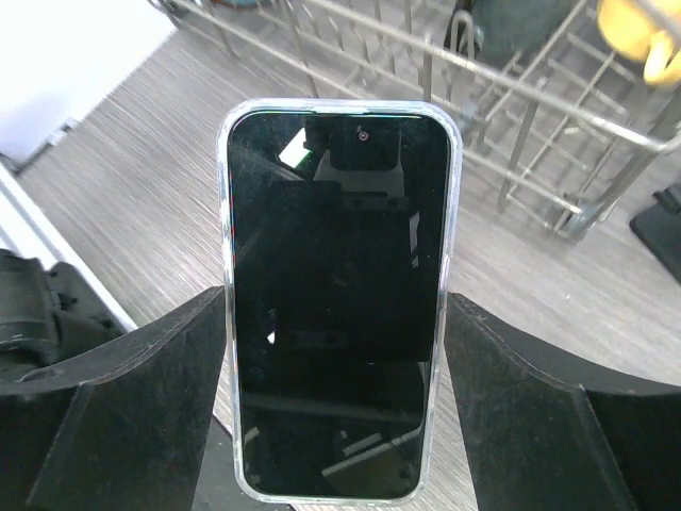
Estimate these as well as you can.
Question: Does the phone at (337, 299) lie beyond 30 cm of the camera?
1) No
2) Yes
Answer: 1

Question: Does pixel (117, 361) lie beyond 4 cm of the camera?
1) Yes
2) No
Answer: 1

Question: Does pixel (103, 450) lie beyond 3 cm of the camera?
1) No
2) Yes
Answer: 2

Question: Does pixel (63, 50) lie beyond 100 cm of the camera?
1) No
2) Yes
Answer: 1

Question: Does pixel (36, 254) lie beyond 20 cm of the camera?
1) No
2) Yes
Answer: 2

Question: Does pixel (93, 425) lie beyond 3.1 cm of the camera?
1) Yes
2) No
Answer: 1

